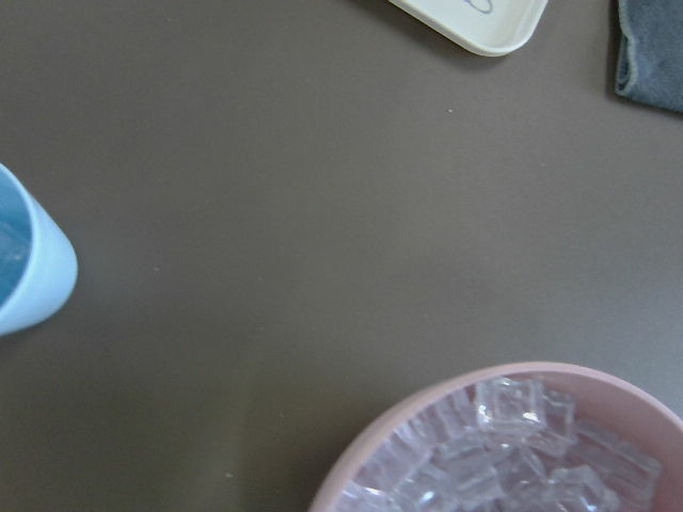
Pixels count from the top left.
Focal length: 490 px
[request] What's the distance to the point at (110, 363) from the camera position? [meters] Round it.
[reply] 0.25
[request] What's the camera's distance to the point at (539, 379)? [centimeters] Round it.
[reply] 21
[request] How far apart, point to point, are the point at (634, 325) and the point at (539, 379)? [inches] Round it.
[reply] 6
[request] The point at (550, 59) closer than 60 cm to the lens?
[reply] yes
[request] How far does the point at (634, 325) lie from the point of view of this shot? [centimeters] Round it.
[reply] 32
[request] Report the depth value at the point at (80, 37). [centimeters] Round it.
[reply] 27
